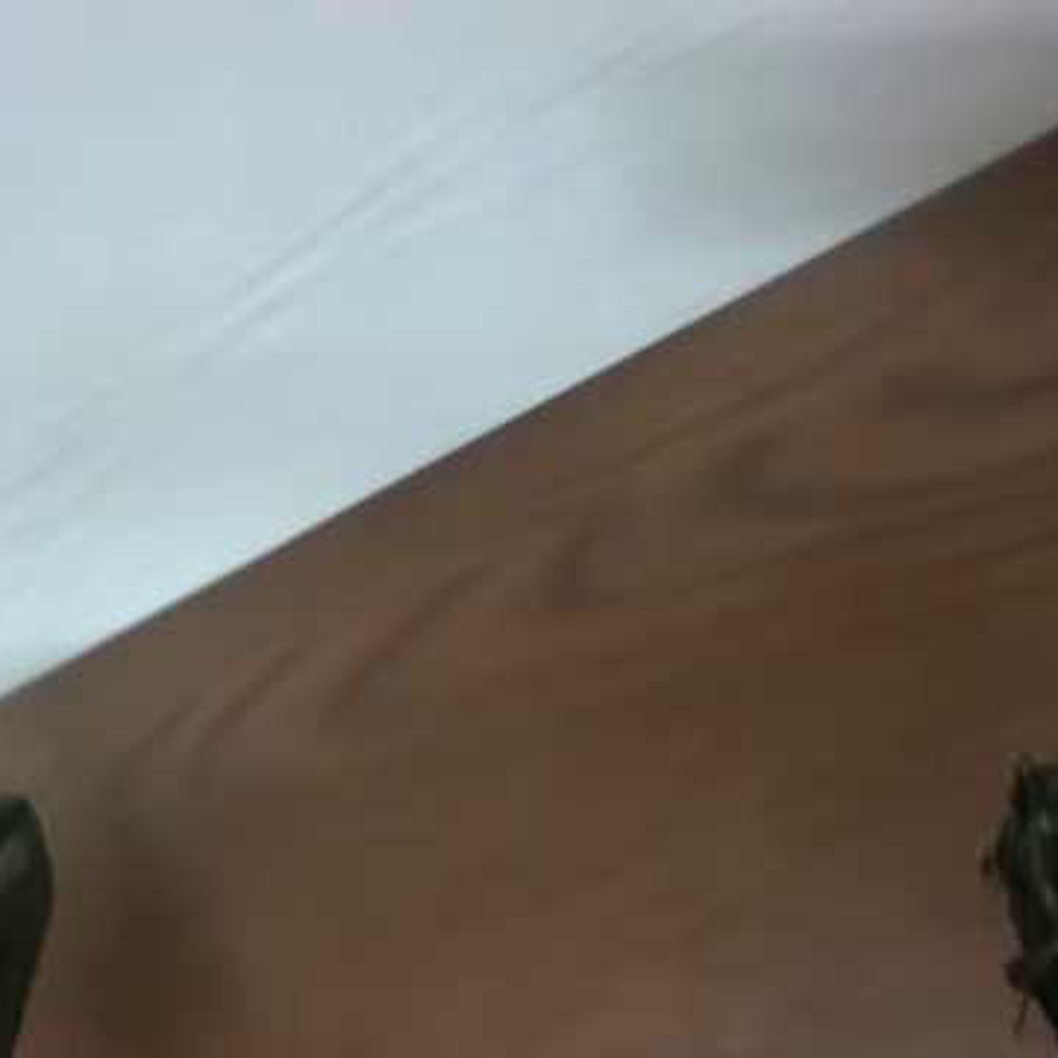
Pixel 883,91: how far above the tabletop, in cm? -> 6.1 centimeters
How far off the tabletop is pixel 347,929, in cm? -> 0.0 centimeters
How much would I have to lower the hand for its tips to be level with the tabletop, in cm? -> 27.2 centimeters
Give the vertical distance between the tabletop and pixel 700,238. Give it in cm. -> 4.1 centimeters
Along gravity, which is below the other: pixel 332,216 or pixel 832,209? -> pixel 832,209
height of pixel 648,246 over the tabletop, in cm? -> 5.3 centimeters
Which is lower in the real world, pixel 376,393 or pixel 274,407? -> pixel 376,393
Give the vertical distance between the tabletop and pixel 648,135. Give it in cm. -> 10.2 centimeters
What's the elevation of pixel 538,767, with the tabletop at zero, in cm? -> 0.0 centimeters
